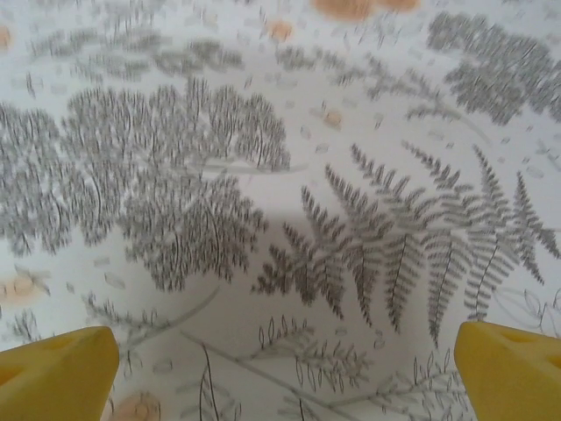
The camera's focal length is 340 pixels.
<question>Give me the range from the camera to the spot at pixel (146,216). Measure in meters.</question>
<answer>about 0.149 m</answer>
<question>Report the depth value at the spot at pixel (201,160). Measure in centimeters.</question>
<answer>about 16.2 cm</answer>
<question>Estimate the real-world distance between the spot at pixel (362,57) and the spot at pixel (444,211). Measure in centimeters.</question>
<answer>about 10.3 cm</answer>
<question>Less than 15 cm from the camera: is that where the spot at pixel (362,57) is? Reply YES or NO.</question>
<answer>NO</answer>
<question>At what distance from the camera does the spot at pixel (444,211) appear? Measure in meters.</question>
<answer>about 0.173 m</answer>
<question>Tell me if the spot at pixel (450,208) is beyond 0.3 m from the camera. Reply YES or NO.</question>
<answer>NO</answer>
